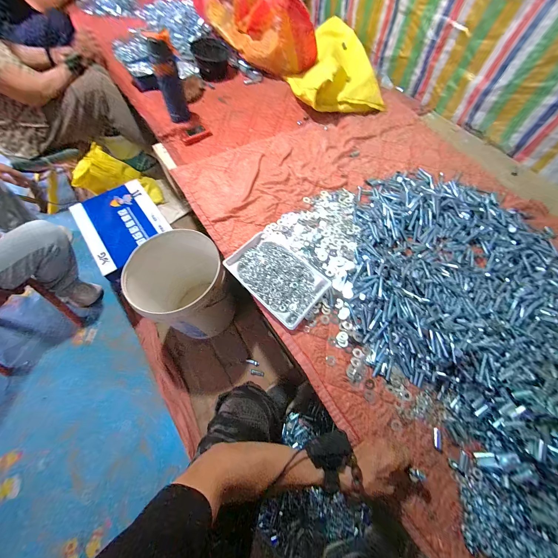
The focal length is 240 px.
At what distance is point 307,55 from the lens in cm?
92.1

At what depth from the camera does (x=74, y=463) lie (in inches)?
30.66

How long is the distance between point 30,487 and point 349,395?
1.01m

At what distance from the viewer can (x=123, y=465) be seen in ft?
2.57

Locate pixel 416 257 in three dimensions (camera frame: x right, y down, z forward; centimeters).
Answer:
(36.5, -5.6, 64.2)

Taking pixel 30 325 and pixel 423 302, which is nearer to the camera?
pixel 423 302

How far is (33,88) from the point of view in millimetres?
891

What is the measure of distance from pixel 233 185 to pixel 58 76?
870mm

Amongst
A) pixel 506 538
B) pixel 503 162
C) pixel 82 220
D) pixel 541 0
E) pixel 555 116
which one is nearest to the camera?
pixel 506 538

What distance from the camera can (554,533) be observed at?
39.3 cm

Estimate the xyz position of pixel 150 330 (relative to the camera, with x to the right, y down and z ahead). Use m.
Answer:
(-0.522, 0.212, 0.986)

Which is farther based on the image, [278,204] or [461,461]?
[278,204]

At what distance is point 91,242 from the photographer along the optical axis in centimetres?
87.5

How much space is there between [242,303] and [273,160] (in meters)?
0.57

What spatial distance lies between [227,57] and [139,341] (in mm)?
1229

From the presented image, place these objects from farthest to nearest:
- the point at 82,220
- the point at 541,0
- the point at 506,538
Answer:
the point at 82,220
the point at 541,0
the point at 506,538

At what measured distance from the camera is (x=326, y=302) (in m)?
0.59

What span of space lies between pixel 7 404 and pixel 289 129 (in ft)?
4.57

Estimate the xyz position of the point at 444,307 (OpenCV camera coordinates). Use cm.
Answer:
(37.6, 6.5, 54.9)

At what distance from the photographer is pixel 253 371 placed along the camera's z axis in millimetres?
944

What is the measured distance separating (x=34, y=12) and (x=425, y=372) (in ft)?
7.34

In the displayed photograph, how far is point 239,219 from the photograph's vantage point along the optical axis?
70.1 centimetres
